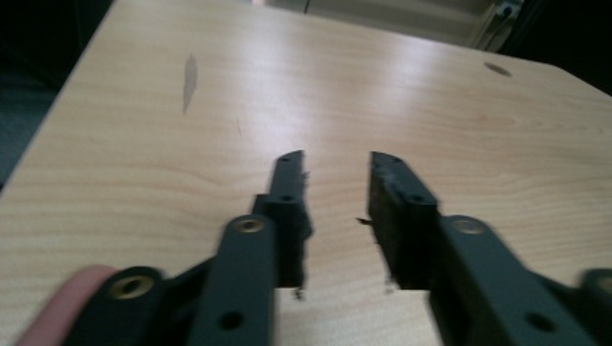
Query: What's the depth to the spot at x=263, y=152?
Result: Roughly 20.0 cm.
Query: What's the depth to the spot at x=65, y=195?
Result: Roughly 14.1 cm.
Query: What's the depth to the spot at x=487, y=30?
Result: Roughly 167.8 cm.
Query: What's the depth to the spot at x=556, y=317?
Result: Roughly 4.8 cm.
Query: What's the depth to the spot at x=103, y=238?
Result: Roughly 13.1 cm.
